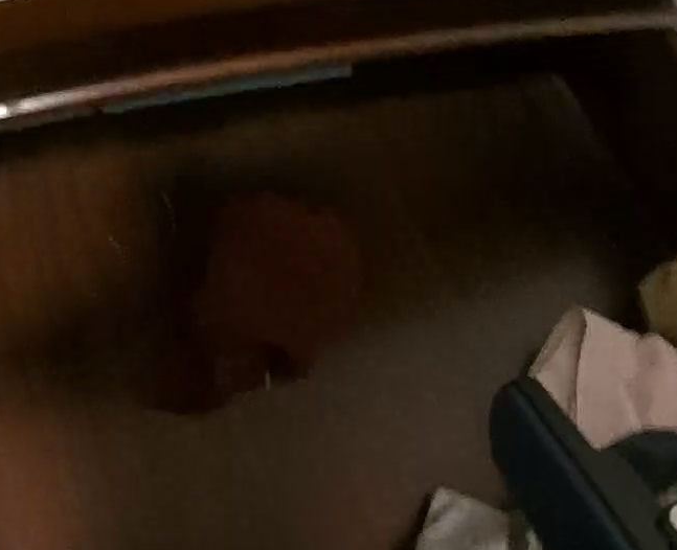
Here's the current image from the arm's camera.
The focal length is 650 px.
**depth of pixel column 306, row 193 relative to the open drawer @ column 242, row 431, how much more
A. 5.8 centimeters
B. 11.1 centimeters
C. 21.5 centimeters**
A

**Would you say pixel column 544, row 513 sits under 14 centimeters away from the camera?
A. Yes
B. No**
A

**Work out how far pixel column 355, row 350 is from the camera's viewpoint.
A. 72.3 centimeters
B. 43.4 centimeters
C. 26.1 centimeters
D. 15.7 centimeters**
C

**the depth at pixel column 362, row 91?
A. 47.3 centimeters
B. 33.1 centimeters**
B

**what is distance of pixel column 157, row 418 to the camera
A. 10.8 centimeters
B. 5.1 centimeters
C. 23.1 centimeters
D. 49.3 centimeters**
C

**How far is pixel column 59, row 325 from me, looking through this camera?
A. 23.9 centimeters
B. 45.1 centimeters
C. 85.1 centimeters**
A

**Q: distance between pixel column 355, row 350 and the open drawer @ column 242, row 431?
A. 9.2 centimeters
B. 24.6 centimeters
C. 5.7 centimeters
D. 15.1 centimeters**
C

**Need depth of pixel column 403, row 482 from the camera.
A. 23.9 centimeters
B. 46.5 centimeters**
A

